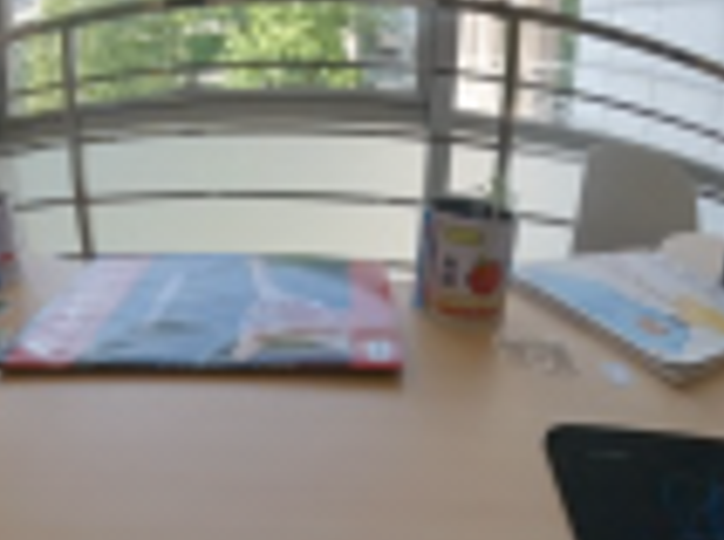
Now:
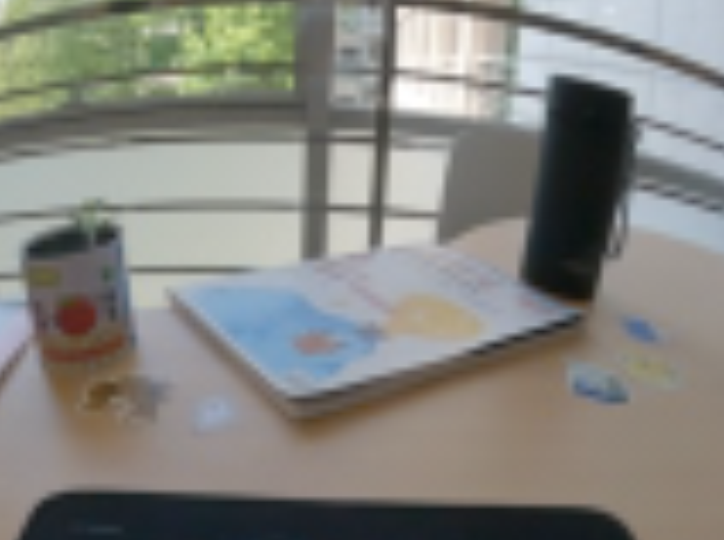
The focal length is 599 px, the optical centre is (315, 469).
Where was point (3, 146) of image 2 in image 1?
[114, 127]
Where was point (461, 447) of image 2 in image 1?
out of view
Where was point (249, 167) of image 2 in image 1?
[372, 163]
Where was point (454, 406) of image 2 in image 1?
out of view
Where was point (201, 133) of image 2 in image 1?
[326, 126]
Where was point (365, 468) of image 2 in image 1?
out of view
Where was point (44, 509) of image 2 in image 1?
[551, 439]
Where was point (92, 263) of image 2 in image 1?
[508, 233]
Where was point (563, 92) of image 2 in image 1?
out of view
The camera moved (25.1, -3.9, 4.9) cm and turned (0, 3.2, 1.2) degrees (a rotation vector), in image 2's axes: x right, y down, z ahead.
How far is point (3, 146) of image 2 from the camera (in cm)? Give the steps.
Match in image 1: (114, 127)
Lens distortion: too large to triangulate
Estimated depth ≈ 152.0 cm
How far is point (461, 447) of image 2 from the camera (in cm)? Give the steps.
Match in image 1: out of view, so can't triangulate
Estimated depth ≈ 33.1 cm
